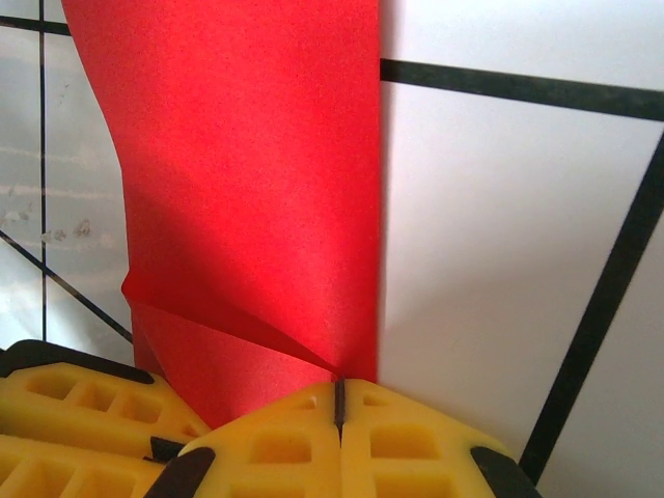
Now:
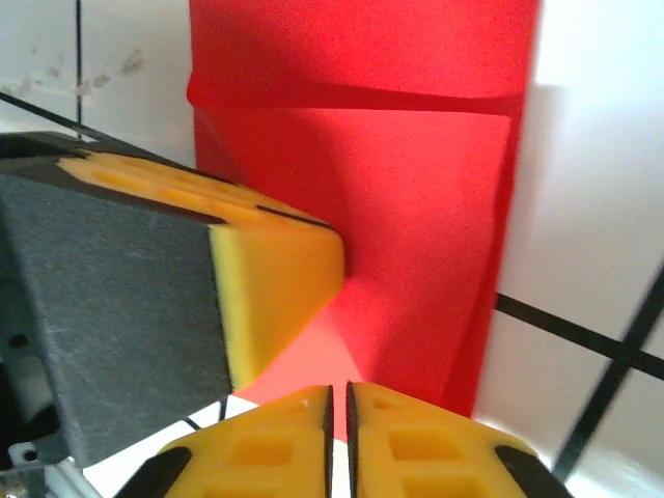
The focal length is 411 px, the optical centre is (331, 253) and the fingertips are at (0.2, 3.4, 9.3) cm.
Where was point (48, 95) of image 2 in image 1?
[20, 233]
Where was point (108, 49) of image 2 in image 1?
[65, 212]
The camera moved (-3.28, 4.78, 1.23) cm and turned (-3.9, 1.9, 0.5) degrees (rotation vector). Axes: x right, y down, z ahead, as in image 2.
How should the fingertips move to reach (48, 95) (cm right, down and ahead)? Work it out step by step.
In image 1: (20, 233)
Lens distortion: small
Without the rotation = (20, 233) rotated by (3.9, -1.9, -0.5) degrees = (-4, 207)
Shift in y = 207 - 95 = 112 px
Pixels from centre = 207 - 253 = -46 px
Depth = (focal length · move down - pixels from centre · move ahead) / shift = (411 · 4.78 - (-46) · 1.23) / 112 = (1964.58 - (-56.58)) / 112 = 2021.16 / 112 = 18.0 cm
Right of the camera ≈ -12.6 cm
Down from the camera ≈ -7.0 cm
Offset = (right, down, depth) - fingertips = (-12.6, -7.0, 18.0) - (0.2, 3.4, 9.3) = (-12.8, -10.4, 8.7) cm
Between the fingers? no
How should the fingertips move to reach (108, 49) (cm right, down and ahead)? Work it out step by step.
In image 1: (65, 212)
Lens distortion: small
Without the rotation = (65, 212) rotated by (3.9, -1.9, -0.5) degrees = (42, 185)
Shift in y = 185 - 49 = 136 px
Pixels from centre = 185 - 253 = -68 px
Depth = (focal length · move down - pixels from centre · move ahead) / shift = (411 · 4.78 - (-68) · 1.23) / 136 = (1964.58 - (-83.64)) / 136 = 2048.22 / 136 = 15.1 cm
Right of the camera ≈ -8.4 cm
Down from the camera ≈ -7.5 cm
Offset = (right, down, depth) - fingertips = (-8.4, -7.5, 15.1) - (0.2, 3.4, 9.3) = (-8.6, -10.9, 5.8) cm
Between the fingers? no
